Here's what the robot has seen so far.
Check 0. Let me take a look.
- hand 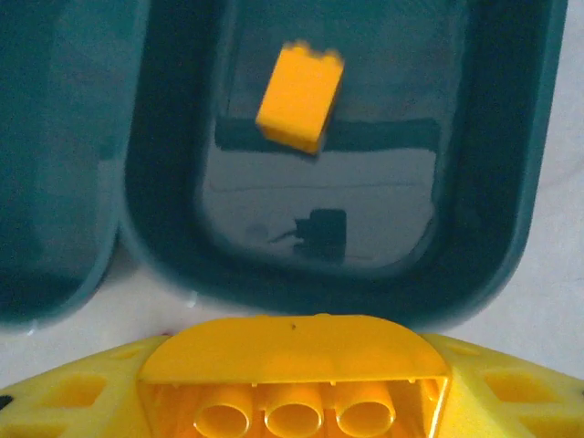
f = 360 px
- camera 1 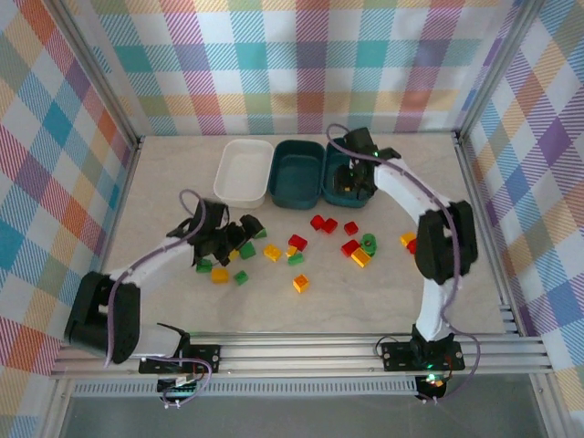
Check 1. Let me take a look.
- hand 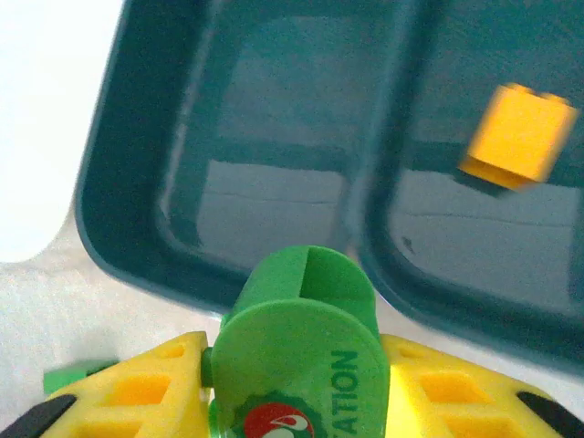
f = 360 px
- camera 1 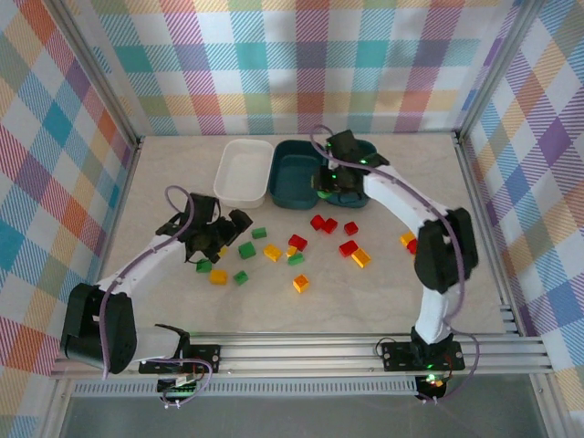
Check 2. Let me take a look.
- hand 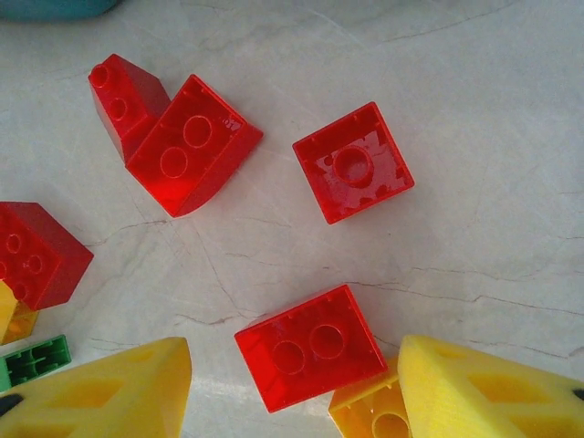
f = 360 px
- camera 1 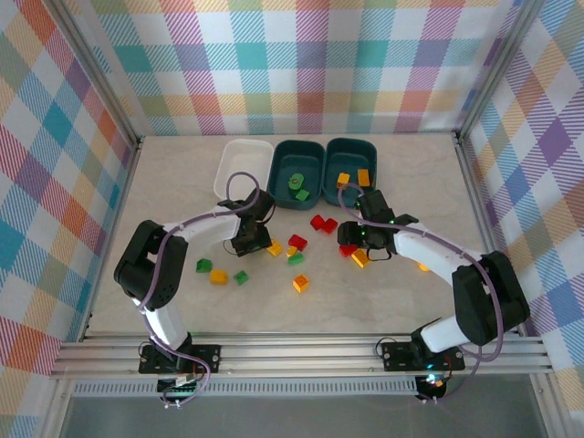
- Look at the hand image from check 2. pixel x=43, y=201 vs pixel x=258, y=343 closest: pixel x=258, y=343
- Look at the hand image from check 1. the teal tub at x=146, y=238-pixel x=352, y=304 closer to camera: pixel x=352, y=304
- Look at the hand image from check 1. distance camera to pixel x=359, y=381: 2.8 inches
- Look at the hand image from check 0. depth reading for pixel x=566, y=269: 7.4 inches
